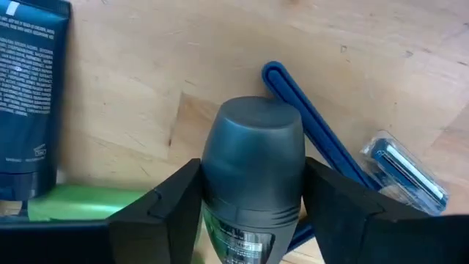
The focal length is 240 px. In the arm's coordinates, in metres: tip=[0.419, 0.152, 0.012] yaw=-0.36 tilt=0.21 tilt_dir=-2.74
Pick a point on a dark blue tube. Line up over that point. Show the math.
Dark blue tube: pixel (29, 95)
Going straight down, the gripper lands at: (257, 172)
Gap right in the picture ≈ -0.111 m
Gap up in the picture ≈ 0.030 m
Picture right, in the arm's axes = (cos(yaw), sin(yaw)) = (cos(-0.36), sin(-0.36)) = (0.936, -0.352)
Picture up, in the arm's axes = (-sin(yaw), cos(yaw)) = (0.352, 0.936)
Move = gap right × picture right + gap up × picture up = -0.111 × (0.936, -0.352) + 0.030 × (0.352, 0.936) = (-0.093, 0.067) m
Target = tip + move = (0.419, 0.152) + (-0.093, 0.067) = (0.326, 0.219) m
Distance to move = √((-0.093)² + 0.067²) = 0.115 m
Lined up before the move (within 0.02 m)? 0.115 ≥ 0.02, so no
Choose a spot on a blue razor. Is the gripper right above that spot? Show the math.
Blue razor: pixel (315, 139)
Going straight down, the gripper lands at: (257, 172)
Gap right in the picture ≈ 0.026 m
Gap up in the picture ≈ 0.014 m
Picture right, in the arm's axes = (cos(yaw), sin(yaw)) = (cos(-0.36), sin(-0.36)) = (0.936, -0.352)
Picture up, in the arm's axes = (-sin(yaw), cos(yaw)) = (0.352, 0.936)
Move = gap right × picture right + gap up × picture up = 0.026 × (0.936, -0.352) + 0.014 × (0.352, 0.936) = (0.029, 0.004) m
Target = tip + move = (0.419, 0.152) + (0.029, 0.004) = (0.448, 0.156) m
Distance to move = √(0.029² + 0.004²) = 0.029 m
Lined up (within 0.02 m)? 0.029 ≥ 0.02, so no
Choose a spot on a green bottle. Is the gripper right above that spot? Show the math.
Green bottle: pixel (89, 202)
Going straight down, the gripper lands at: (257, 172)
Gap right in the picture ≈ -0.093 m
Gap up in the picture ≈ -0.029 m
Picture right, in the arm's axes = (cos(yaw), sin(yaw)) = (cos(-0.36), sin(-0.36)) = (0.936, -0.352)
Picture up, in the arm's axes = (-sin(yaw), cos(yaw)) = (0.352, 0.936)
Move = gap right × picture right + gap up × picture up = -0.093 × (0.936, -0.352) + (-0.029) × (0.352, 0.936) = (-0.097, 0.006) m
Target = tip + move = (0.419, 0.152) + (-0.097, 0.006) = (0.322, 0.158) m
Distance to move = √((-0.097)² + 0.006²) = 0.097 m
Lined up (within 0.02 m)? 0.097 ≥ 0.02, so no
